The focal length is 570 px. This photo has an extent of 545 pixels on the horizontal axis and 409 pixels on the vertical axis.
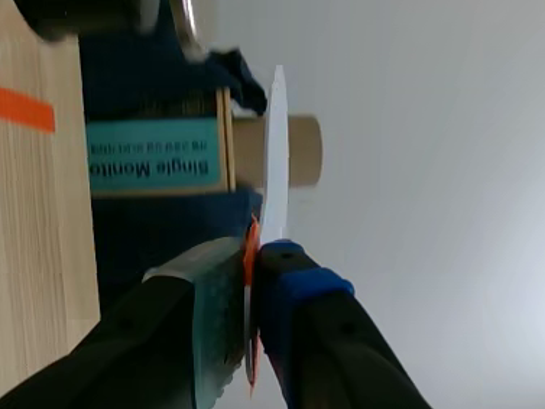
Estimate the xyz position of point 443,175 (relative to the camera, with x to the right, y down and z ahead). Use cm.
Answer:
(38.4, -6.5, 126.2)

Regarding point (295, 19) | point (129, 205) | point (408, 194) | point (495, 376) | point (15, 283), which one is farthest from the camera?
point (495, 376)

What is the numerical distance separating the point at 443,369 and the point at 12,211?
1.784 meters

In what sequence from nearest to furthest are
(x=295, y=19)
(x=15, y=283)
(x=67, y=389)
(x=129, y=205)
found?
(x=67, y=389) → (x=15, y=283) → (x=129, y=205) → (x=295, y=19)

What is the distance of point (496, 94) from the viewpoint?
1.116 metres

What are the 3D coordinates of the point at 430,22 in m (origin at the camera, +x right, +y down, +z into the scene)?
(0.283, -0.326, 1.023)

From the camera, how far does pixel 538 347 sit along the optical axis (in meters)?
1.763

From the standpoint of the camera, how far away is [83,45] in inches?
20.27

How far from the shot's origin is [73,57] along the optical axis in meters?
0.468

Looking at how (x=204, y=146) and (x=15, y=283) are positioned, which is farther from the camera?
(x=204, y=146)

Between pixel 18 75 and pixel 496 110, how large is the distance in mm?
989

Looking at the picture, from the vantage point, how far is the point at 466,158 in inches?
48.14

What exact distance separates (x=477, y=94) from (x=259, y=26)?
448 mm

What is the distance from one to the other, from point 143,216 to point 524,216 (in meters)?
1.089

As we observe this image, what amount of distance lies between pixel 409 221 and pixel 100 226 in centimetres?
98.1

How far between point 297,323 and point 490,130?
1178 millimetres

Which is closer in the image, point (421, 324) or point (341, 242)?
point (341, 242)

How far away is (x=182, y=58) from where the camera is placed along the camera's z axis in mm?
541

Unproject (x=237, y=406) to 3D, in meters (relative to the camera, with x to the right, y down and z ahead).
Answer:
(-0.131, 0.762, 2.091)

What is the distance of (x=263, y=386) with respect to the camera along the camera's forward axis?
1975 millimetres

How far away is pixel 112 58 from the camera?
1.712 ft

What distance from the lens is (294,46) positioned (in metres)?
1.061

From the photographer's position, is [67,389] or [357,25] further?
[357,25]
